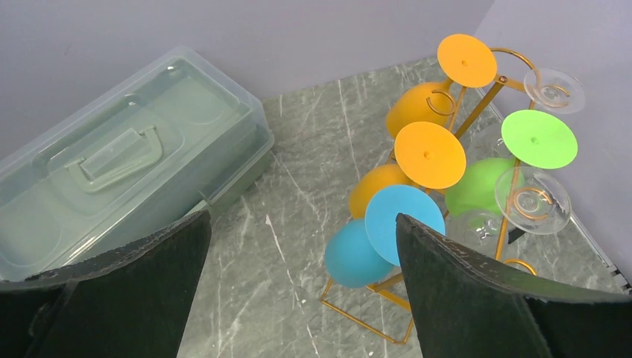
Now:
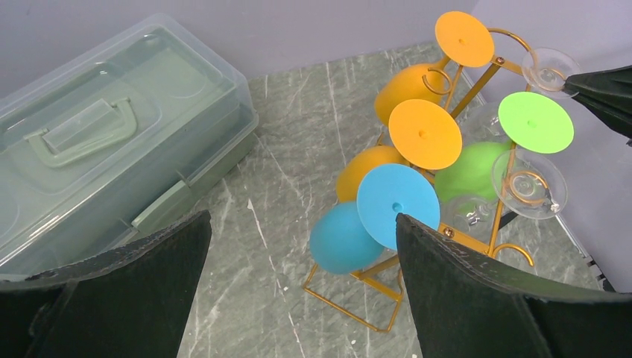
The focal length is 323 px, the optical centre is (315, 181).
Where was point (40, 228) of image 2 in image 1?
[79, 248]
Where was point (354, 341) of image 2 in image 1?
[371, 352]
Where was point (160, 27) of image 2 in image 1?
[181, 59]
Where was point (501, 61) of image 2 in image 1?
[504, 80]
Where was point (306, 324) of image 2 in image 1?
[324, 335]
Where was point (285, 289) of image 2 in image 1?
[303, 301]
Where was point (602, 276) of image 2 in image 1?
[628, 286]
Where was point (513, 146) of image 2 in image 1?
[518, 163]
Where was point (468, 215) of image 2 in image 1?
[478, 229]
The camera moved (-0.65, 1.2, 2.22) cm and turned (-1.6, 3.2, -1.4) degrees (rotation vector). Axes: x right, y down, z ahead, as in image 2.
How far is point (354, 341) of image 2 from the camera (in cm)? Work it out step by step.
Match in image 1: (371, 352)
Lens distortion: small
Corrected for the turn = (371, 352) rotated by (1.6, -3.2, 1.4) degrees = (348, 340)
Parallax in x = 348 − 354 = -6 px, too small to triangulate
Estimated depth ≈ 53.5 cm
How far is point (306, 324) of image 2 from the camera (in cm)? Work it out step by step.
Match in image 1: (324, 335)
Lens distortion: small
Corrected for the turn = (324, 335) rotated by (1.6, -3.2, 1.4) degrees = (302, 324)
Parallax in x = 302 − 306 = -4 px, too small to triangulate
Estimated depth ≈ 53.5 cm
